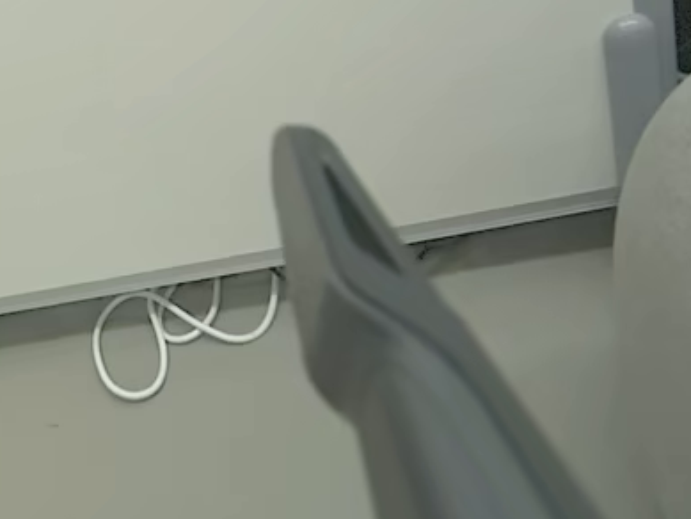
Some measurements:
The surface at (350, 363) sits 0.09 meters from the camera.
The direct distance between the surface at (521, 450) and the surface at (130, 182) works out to 0.77 meters.
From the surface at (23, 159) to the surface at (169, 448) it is 0.30 meters.
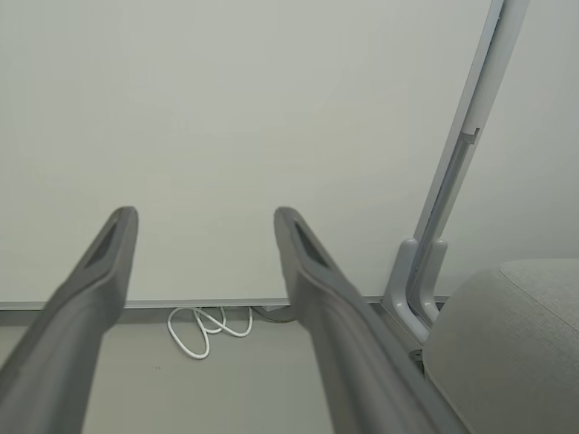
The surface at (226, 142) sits 0.66 meters from the camera.
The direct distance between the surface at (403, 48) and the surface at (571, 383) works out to 0.55 meters.
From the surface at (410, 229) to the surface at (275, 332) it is 0.39 meters.
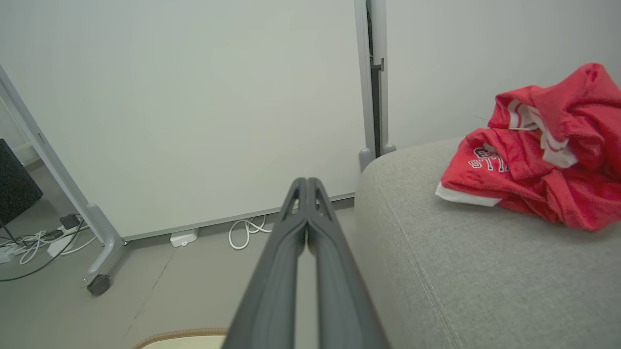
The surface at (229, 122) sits 0.71 meters from the camera.
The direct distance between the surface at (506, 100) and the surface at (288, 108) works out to 0.52 meters.
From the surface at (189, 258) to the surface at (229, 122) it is 0.50 meters.
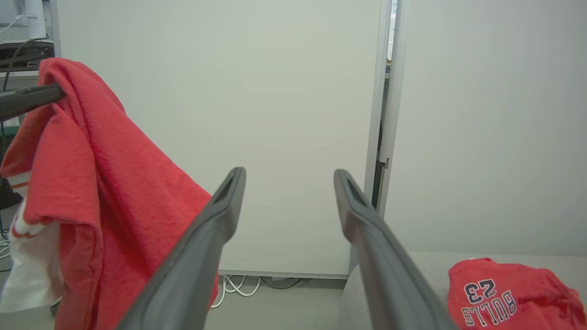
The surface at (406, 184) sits 0.71 meters from the camera.
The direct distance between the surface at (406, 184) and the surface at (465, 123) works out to 0.25 meters.
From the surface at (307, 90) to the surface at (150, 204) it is 0.57 meters.
